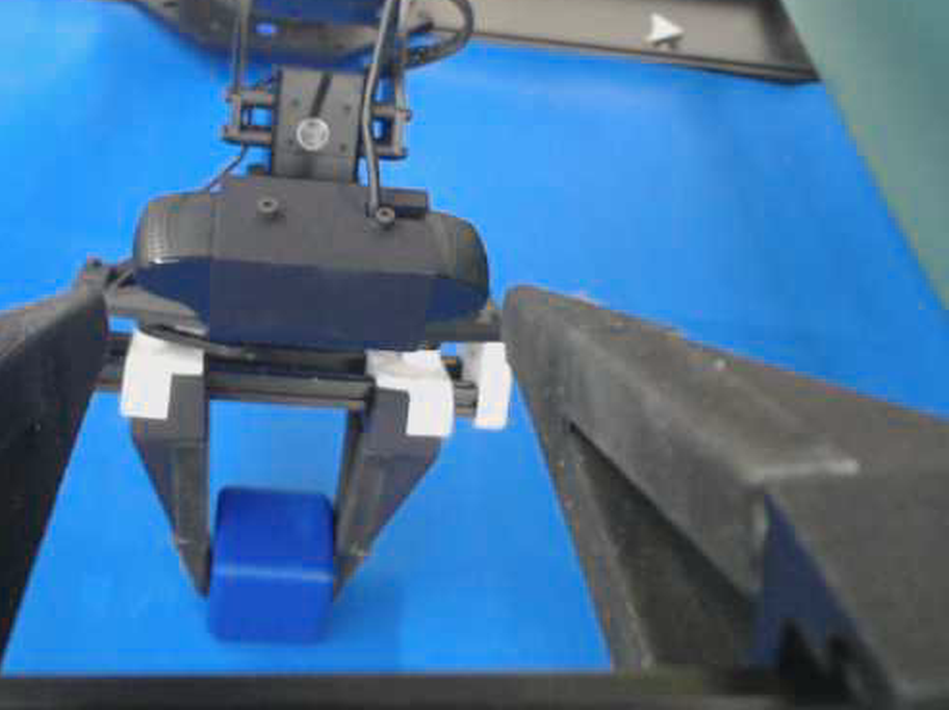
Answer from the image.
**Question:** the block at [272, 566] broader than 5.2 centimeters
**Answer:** no

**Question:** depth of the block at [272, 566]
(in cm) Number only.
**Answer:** 41.0

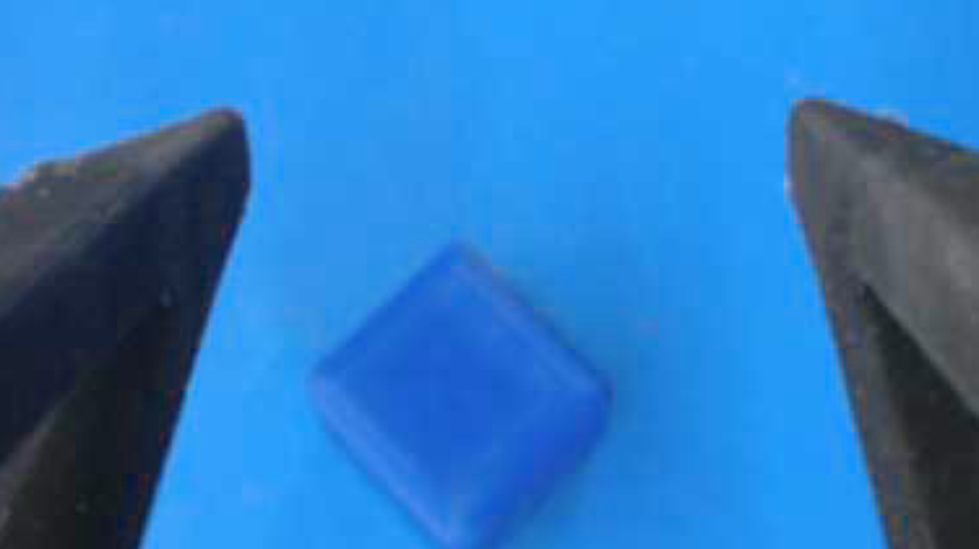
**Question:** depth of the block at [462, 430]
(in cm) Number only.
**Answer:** 27.7

